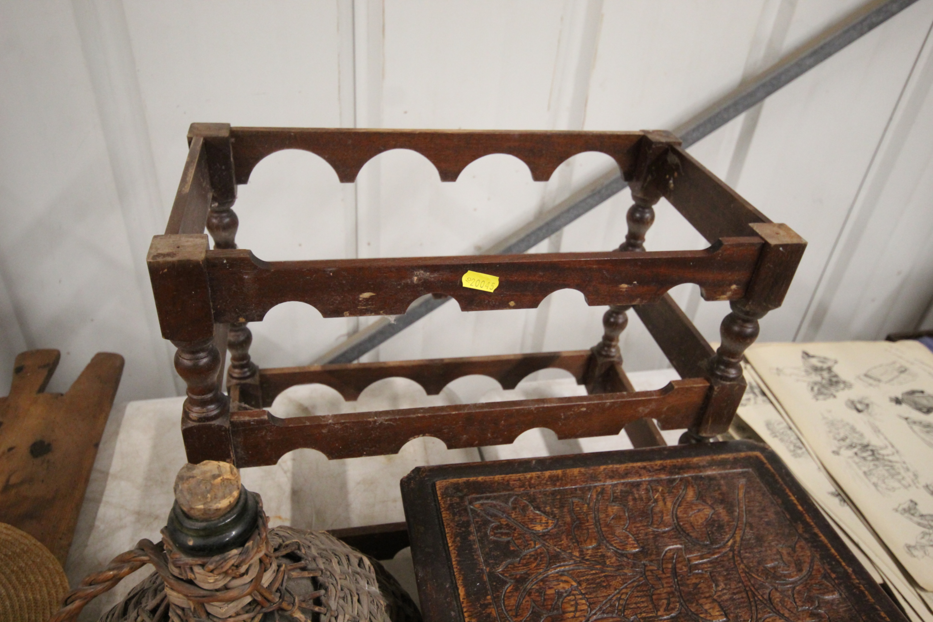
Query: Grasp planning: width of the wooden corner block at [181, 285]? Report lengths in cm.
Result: 3.7 cm
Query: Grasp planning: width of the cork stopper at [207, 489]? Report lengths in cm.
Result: 3.7 cm
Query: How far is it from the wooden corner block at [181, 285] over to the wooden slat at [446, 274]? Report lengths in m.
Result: 0.180 m
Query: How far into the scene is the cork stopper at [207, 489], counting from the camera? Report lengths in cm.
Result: 45.3 cm
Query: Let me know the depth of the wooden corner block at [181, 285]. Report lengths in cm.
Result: 54.5 cm
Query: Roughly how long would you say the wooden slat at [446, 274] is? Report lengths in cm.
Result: 39.1 cm
